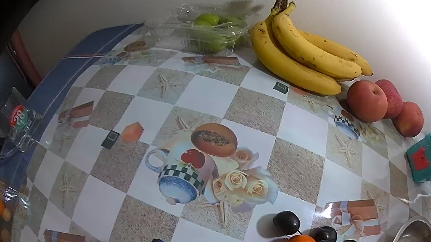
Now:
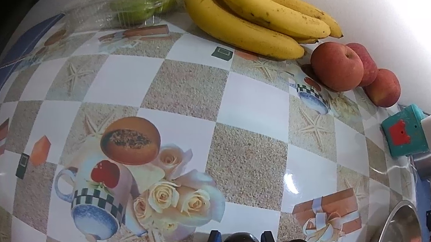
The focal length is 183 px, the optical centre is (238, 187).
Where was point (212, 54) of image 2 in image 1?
[274, 87]
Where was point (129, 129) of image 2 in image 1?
[214, 131]
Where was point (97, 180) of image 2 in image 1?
[186, 161]
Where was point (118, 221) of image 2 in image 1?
[198, 192]
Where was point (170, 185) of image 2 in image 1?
[242, 174]
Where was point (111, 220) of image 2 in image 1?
[192, 190]
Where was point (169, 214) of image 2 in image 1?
[238, 192]
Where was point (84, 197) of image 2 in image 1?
[172, 171]
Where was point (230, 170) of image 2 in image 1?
[283, 170]
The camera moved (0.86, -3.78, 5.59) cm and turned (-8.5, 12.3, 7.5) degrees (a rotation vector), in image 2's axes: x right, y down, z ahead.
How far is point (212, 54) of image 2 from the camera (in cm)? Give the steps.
In image 1: (274, 87)
Lens distortion: too large to triangulate
Estimated depth ≈ 15.0 cm
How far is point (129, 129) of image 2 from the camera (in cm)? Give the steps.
In image 1: (214, 131)
Lens distortion: too large to triangulate
Estimated depth ≈ 11.9 cm
